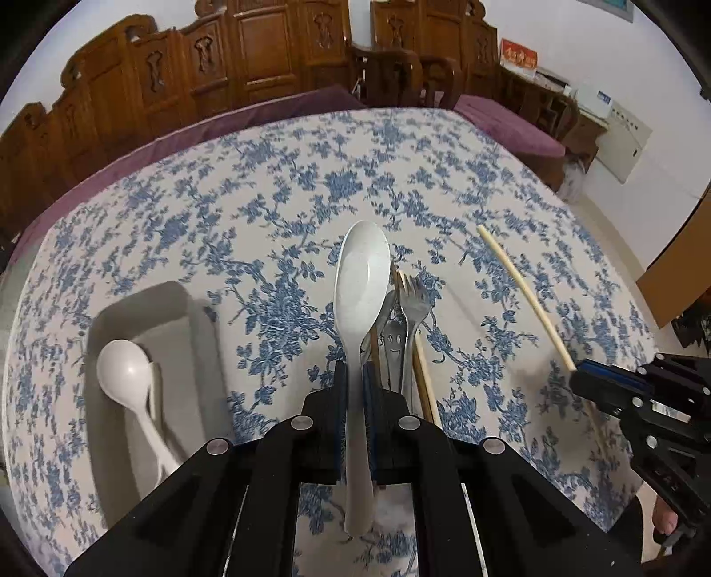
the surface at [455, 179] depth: 34.7 cm
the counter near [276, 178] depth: 33.7 cm
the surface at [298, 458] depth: 6.9 cm
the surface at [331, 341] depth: 21.9 cm
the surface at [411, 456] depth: 6.9 cm
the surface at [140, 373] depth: 18.0 cm
